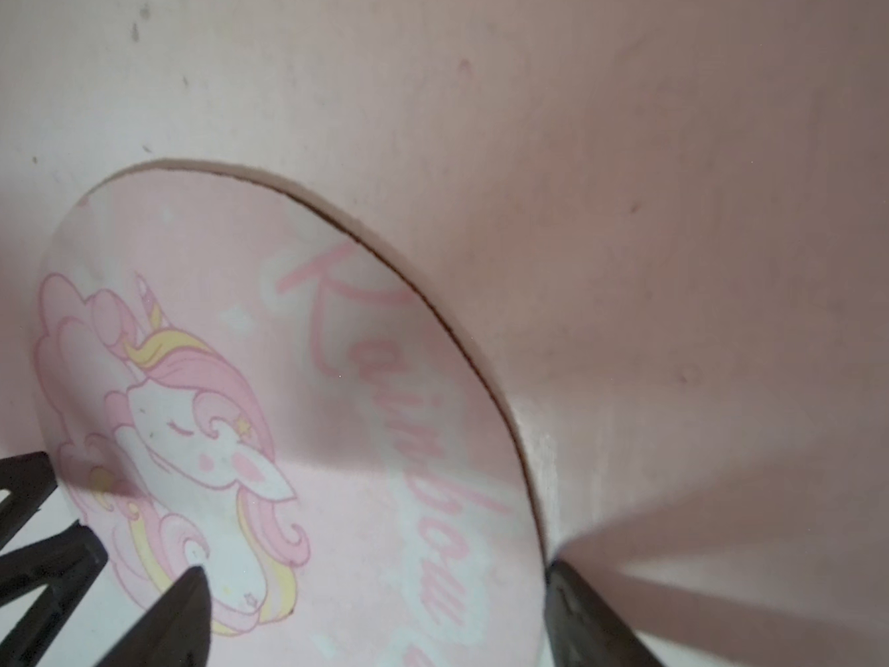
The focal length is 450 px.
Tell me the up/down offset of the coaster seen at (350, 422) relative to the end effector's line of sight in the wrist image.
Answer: up 23 millimetres
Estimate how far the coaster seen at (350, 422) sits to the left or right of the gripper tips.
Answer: left 10 millimetres
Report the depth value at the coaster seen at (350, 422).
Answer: 107 millimetres
